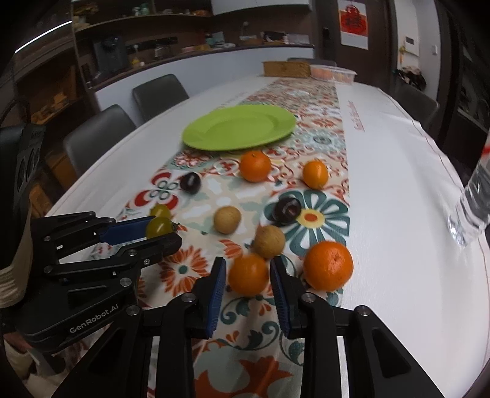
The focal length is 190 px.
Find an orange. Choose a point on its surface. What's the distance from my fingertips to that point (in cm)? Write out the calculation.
Where the fingertips would meet: at (249, 262), depth ≈ 12.9 cm
Orange: at (248, 275), depth ≈ 12.0 cm
Forward = object depth - fingertip depth = 12.0 - 12.9 = -0.9 cm
Right of the fingertips ≈ -0.1 cm
Down from the fingertips ≈ 0.6 cm
Total distance = sqrt(forward^2 + right^2 + down^2) = sqrt((-0.9)^2 + (-0.1)^2 + 0.6^2) = 1.1 cm
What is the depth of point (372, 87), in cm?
72.7
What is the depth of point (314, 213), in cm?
19.0
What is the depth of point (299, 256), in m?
0.16
